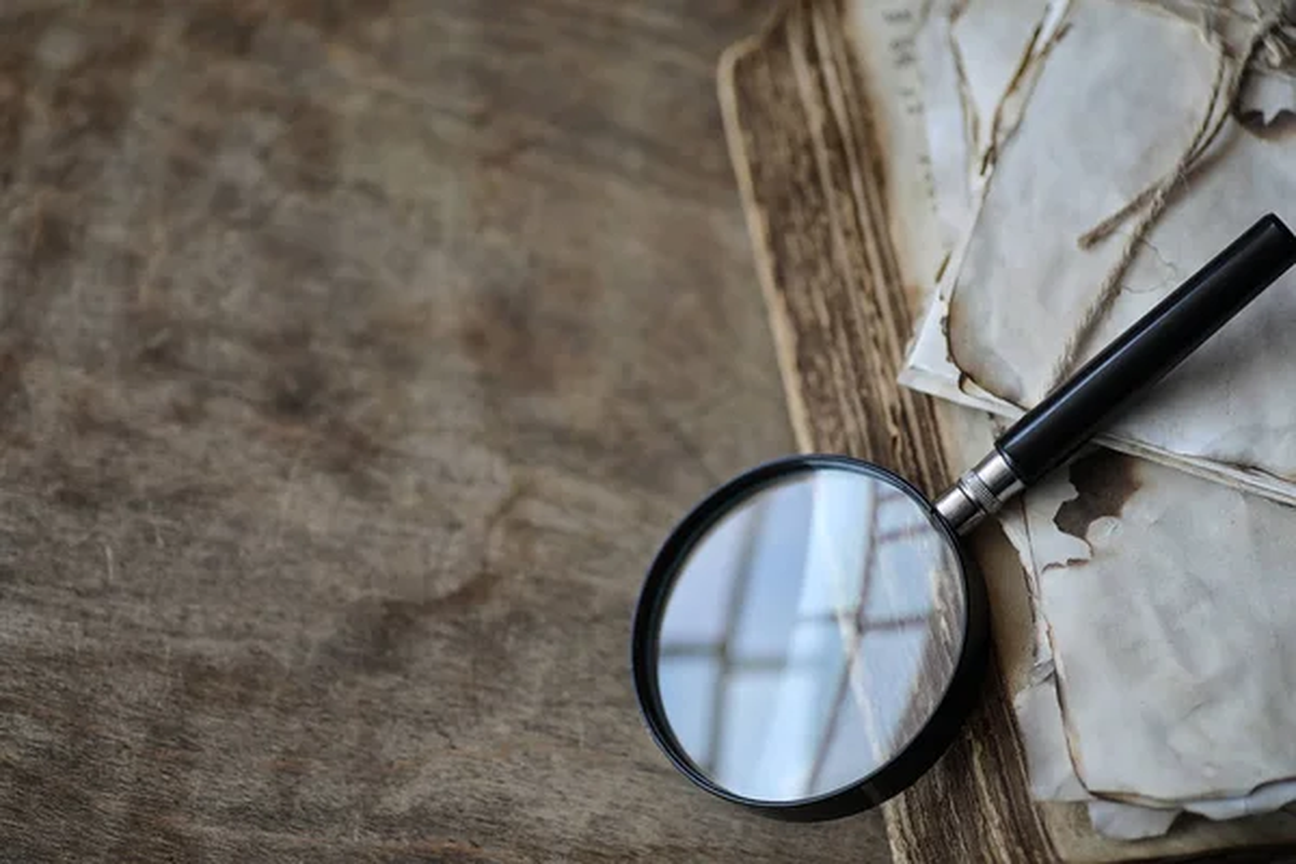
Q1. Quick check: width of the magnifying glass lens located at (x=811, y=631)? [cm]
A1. 7.8

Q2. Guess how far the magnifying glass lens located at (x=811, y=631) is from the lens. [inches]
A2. 17.1

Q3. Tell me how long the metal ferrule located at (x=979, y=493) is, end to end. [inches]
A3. 0.7

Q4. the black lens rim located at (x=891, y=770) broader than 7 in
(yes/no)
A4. no

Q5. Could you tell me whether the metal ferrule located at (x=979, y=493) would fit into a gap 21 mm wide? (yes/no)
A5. yes

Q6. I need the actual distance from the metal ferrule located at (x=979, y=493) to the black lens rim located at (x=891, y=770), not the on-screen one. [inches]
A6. 2.5

